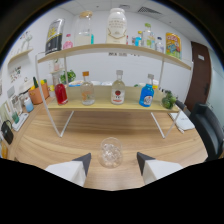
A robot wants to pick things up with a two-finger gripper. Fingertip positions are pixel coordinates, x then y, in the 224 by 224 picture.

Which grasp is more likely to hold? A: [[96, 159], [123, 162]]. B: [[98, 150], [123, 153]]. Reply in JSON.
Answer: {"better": "B", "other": "slips"}

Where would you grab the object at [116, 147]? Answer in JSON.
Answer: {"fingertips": [[96, 152], [125, 153]]}

